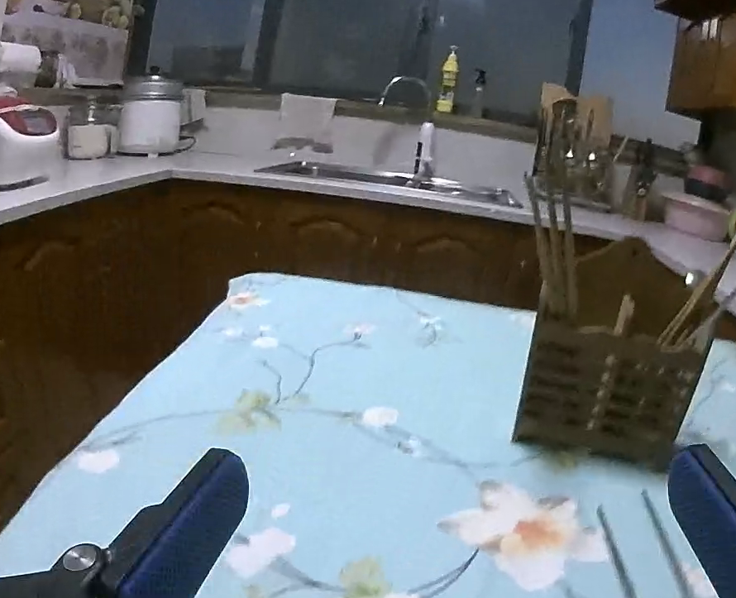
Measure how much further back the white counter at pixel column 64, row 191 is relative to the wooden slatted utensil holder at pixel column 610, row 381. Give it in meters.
0.66 m.
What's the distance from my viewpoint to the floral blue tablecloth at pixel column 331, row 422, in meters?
0.42 m.
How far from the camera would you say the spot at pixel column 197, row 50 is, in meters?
2.04 m.
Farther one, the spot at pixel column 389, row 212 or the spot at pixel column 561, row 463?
The spot at pixel column 389, row 212.
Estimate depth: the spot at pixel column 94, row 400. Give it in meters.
1.25 m.
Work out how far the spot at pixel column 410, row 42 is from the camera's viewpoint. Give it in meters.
1.91 m.
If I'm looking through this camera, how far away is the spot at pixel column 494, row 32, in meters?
1.85 m.
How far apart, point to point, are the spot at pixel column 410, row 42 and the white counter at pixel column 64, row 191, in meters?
1.48 m.
